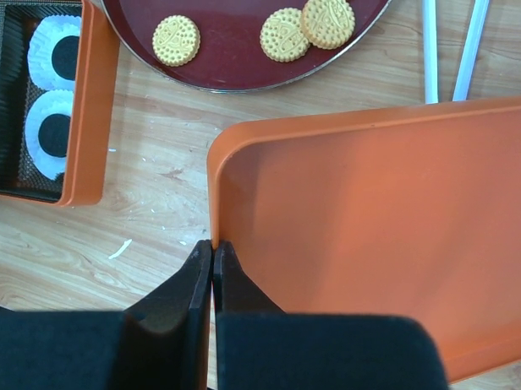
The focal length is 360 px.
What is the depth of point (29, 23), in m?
0.389
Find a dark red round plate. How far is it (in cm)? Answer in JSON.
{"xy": [230, 67], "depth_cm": 35.5}
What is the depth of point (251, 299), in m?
0.085
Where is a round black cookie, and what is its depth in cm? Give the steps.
Location: (53, 132)
Endpoints: (51, 155), (55, 114)
Span in pixels = √((55 - 51)² + (155 - 114)²) = 41 px
Real span ≈ 4.4 cm
Distance = focal length · real span / span in pixels = 360 · 4.4 / 41 = 38.6 cm
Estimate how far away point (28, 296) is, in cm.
41.6
